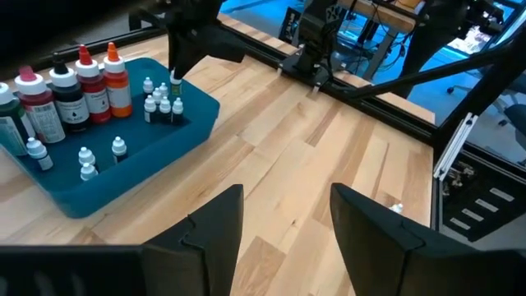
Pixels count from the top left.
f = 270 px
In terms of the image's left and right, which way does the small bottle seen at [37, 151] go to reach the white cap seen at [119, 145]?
right

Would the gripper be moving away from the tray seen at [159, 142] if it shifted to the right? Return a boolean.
true

